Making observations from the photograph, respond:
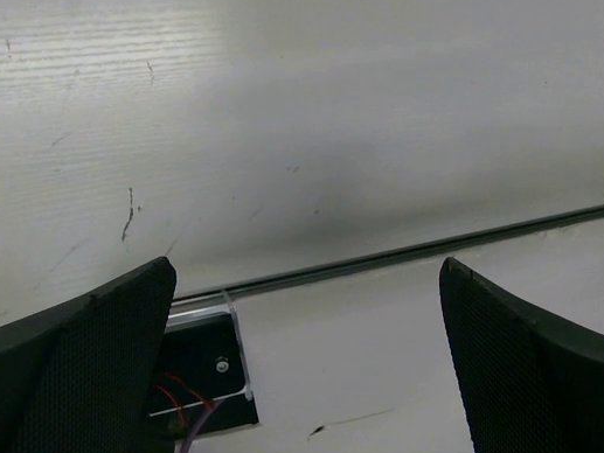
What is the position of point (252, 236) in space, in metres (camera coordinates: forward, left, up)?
(0.358, 0.038, -0.007)

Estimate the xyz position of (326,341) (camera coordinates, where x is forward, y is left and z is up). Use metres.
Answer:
(0.395, -0.021, -0.098)

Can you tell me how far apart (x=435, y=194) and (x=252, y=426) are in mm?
257

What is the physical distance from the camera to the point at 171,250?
349mm

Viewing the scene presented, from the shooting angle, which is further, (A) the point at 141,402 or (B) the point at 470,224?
(B) the point at 470,224

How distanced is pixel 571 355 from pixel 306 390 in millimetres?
361

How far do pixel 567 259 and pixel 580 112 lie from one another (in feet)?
0.447

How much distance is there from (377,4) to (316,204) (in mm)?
154

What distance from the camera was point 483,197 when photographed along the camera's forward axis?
387 millimetres

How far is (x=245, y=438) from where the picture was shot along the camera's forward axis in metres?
0.412

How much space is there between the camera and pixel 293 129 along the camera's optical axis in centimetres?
33.8

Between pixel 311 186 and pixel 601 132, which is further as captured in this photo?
pixel 601 132

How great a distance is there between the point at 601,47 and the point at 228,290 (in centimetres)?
36.8

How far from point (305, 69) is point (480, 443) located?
27.6 centimetres

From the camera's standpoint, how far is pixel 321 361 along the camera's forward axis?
40.1 cm

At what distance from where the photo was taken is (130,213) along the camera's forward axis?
335mm

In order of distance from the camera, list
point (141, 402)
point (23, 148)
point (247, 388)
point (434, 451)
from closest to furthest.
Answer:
point (141, 402), point (23, 148), point (247, 388), point (434, 451)

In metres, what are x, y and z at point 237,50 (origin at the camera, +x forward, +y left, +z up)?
(0.314, 0.044, 0.121)

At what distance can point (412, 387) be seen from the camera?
432 mm

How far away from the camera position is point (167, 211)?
34.0 cm

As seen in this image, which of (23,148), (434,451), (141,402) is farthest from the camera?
(434,451)

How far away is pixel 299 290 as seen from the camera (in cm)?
37.4

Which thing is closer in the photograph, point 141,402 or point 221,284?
point 141,402
